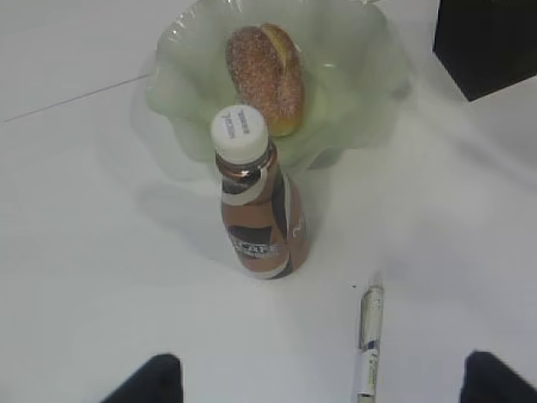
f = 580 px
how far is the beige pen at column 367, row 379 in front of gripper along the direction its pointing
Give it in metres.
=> 0.251 m
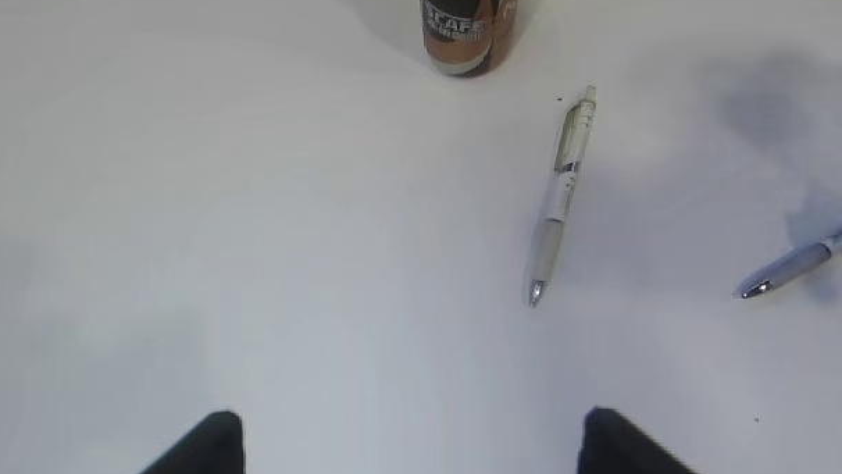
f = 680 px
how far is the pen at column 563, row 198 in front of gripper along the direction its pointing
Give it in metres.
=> 0.303 m
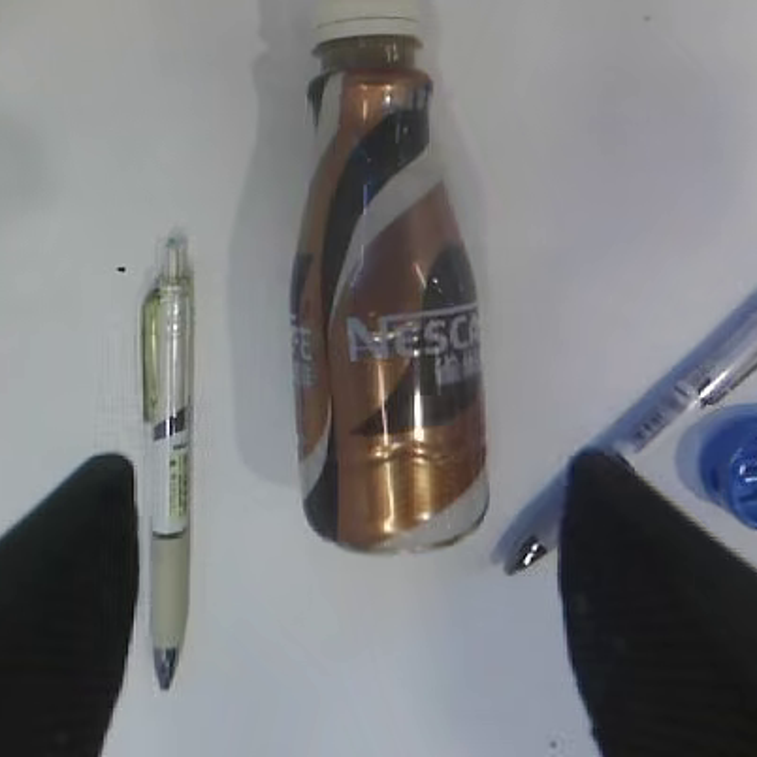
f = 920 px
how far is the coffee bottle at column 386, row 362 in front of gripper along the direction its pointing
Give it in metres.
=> 0.127 m
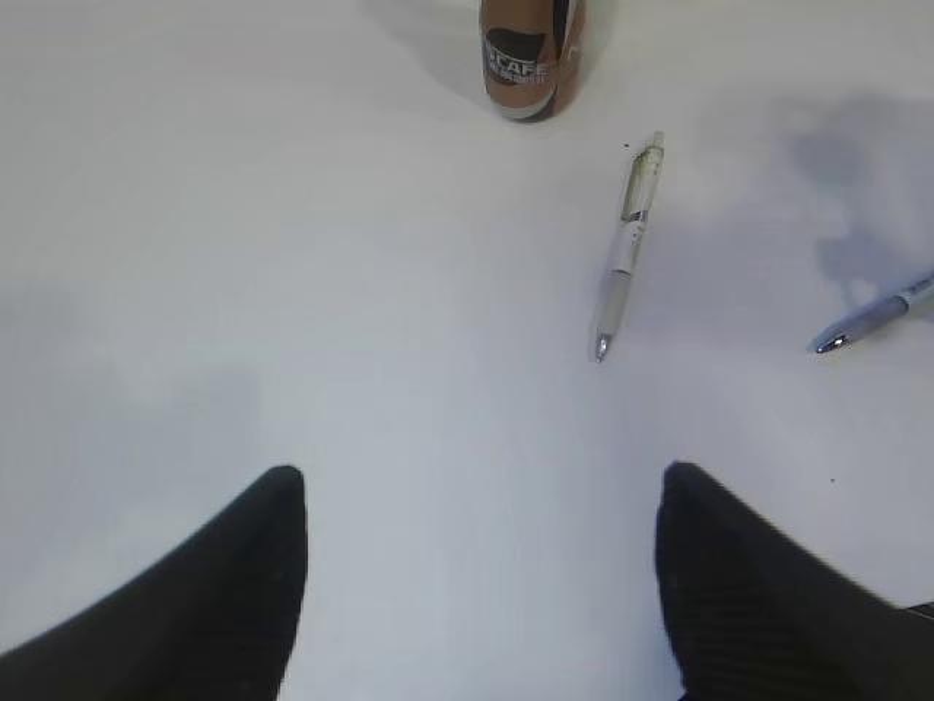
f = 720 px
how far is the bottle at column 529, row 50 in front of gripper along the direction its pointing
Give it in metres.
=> 0.305 m
